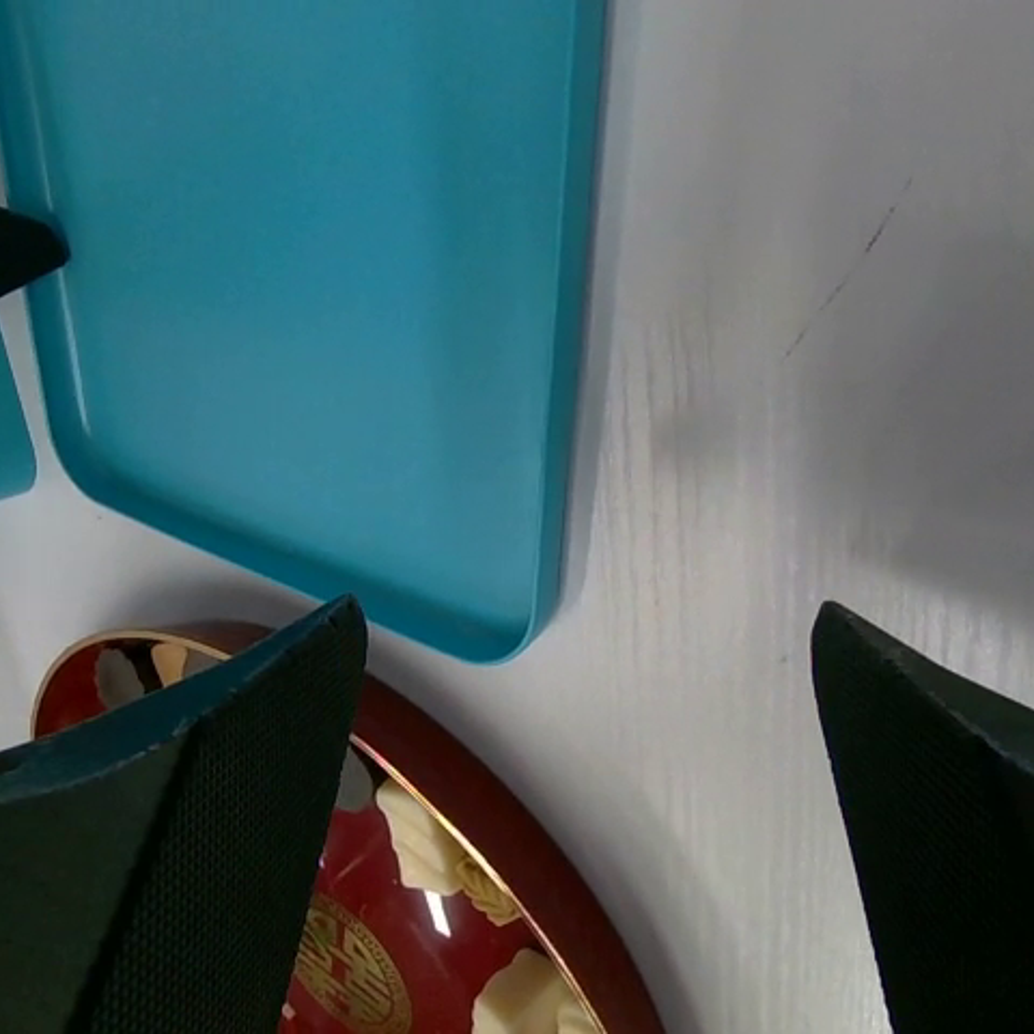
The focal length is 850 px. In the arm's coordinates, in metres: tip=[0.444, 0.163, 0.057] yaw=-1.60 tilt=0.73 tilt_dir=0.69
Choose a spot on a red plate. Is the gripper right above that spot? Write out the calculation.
Red plate: pixel (395, 959)
Where the gripper would land: (681, 548)
Gap right in the image ≈ -0.103 m
Gap up in the image ≈ -0.179 m
Image right, in the arm's axes = (cos(yaw), sin(yaw)) = (cos(-1.60), sin(-1.60)) = (-0.029, -1.000)
Image up, in the arm's axes = (-sin(yaw), cos(yaw)) = (1.000, -0.029)
Move = gap right × image right + gap up × image up = -0.103 × (-0.029, -1.000) + (-0.179) × (1.000, -0.029) = (-0.176, 0.108) m
Goal = tip + move = (0.444, 0.163) + (-0.176, 0.108) = (0.268, 0.271) m
Distance to move = √((-0.176)² + 0.108²) = 0.206 m
Lined up (within 0.02 m)? 0.206 ≥ 0.02, so no
